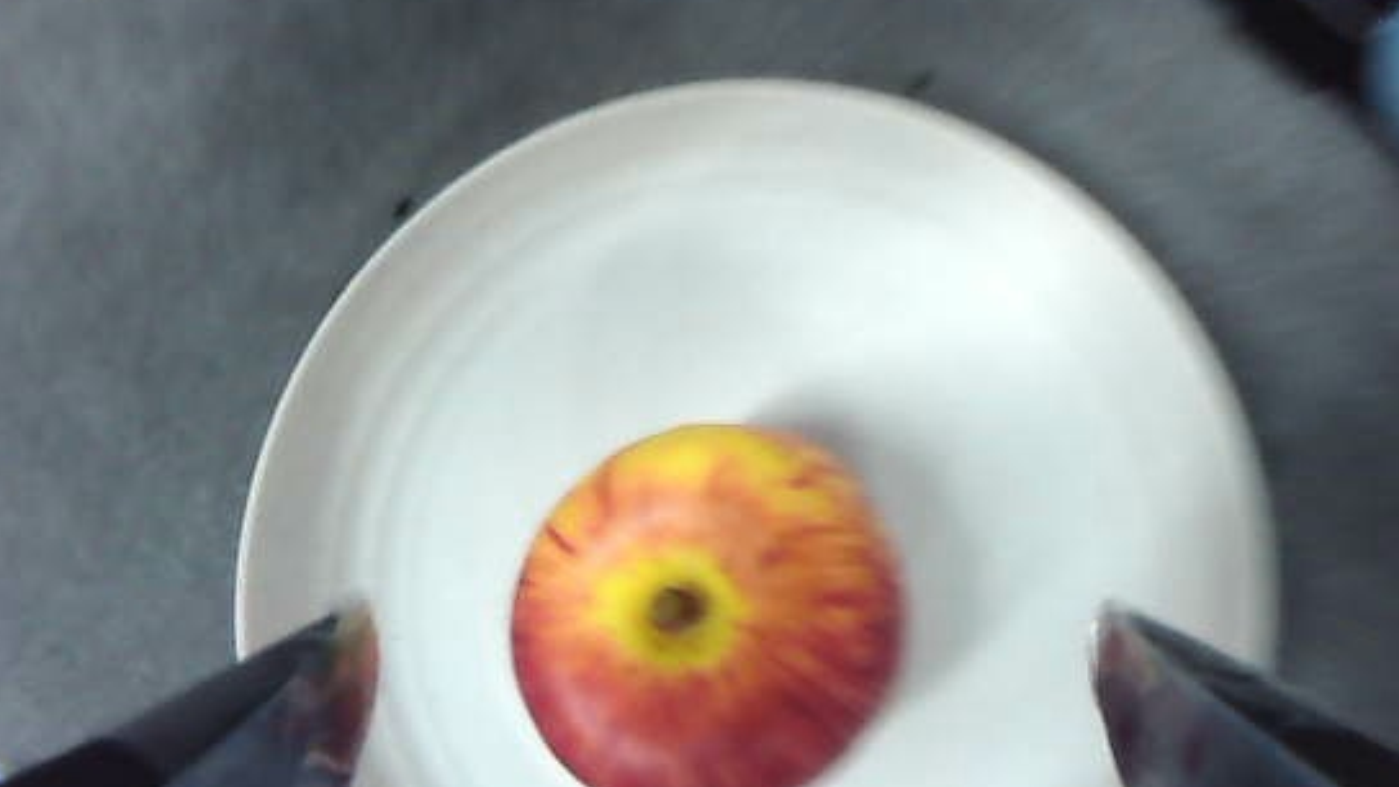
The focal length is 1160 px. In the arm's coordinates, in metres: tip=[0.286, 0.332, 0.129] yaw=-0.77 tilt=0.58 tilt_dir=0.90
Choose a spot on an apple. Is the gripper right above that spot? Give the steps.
Apple: pixel (705, 633)
Where the gripper would land: (756, 638)
Gap right in the picture ≈ -0.008 m
Gap up in the picture ≈ 0.001 m
Picture right, in the arm's axes = (cos(yaw), sin(yaw)) = (cos(-0.77), sin(-0.77)) = (0.718, -0.696)
Picture up, in the arm's axes = (-sin(yaw), cos(yaw)) = (0.696, 0.718)
Move = gap right × picture right + gap up × picture up = -0.008 × (0.718, -0.696) + 0.001 × (0.696, 0.718) = (-0.005, 0.006) m
Target = tip + move = (0.286, 0.332) + (-0.005, 0.006) = (0.281, 0.338) m
Distance to move = √((-0.005)² + 0.006²) = 0.008 m
Lined up (within 0.02 m)? 0.008 < 0.02, so yes
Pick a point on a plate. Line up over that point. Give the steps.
Plate: pixel (842, 266)
Where the gripper would land: (756, 638)
Gap right in the picture ≈ 0.015 m
Gap up in the picture ≈ 0.080 m
Picture right, in the arm's axes = (cos(yaw), sin(yaw)) = (cos(-0.77), sin(-0.77)) = (0.718, -0.696)
Picture up, in the arm's axes = (-sin(yaw), cos(yaw)) = (0.696, 0.718)
Move = gap right × picture right + gap up × picture up = 0.015 × (0.718, -0.696) + 0.080 × (0.696, 0.718) = (0.066, 0.047) m
Target = tip + move = (0.286, 0.332) + (0.066, 0.047) = (0.352, 0.379) m
Distance to move = √(0.066² + 0.047²) = 0.081 m
Already lined up (within 0.02 m)? 0.081 ≥ 0.02, so no
